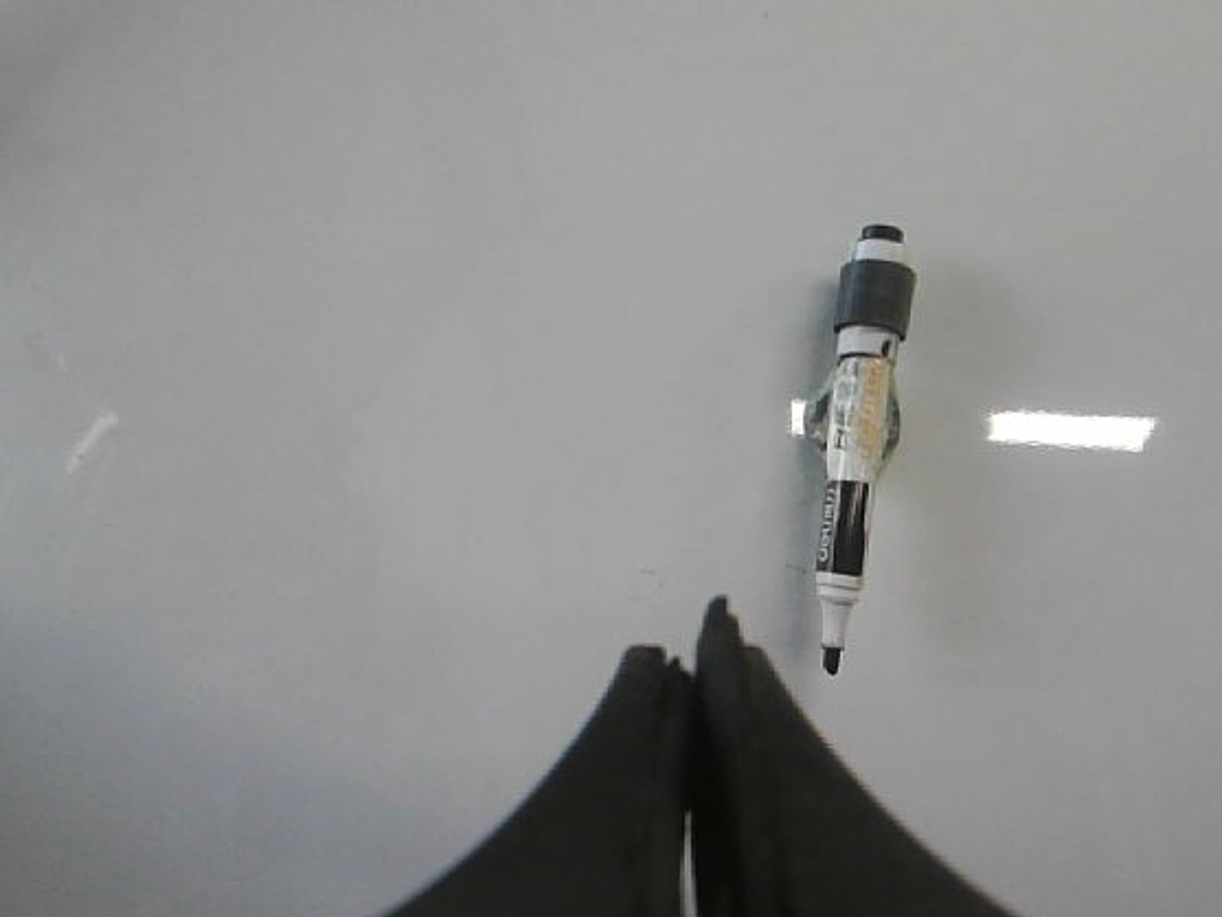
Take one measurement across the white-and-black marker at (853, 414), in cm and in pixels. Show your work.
True span ≈ 14.0 cm
Edge pixels: (825, 669), (874, 227)
Apparent span = √((874 − 825)² + (669 − 227)²) = 445 px
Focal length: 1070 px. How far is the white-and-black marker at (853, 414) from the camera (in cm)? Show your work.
Depth = focal length × true span ÷ apparent span = 1070 × 14.0 ÷ 445 = 33.7 cm
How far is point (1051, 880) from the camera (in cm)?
34.5
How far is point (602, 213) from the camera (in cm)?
36.3
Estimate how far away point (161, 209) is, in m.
0.367
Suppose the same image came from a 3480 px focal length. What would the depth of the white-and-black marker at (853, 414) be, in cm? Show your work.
Depth = focal length × true span ÷ apparent span = 3480 × 14.0 ÷ 445 = 109.5 cm
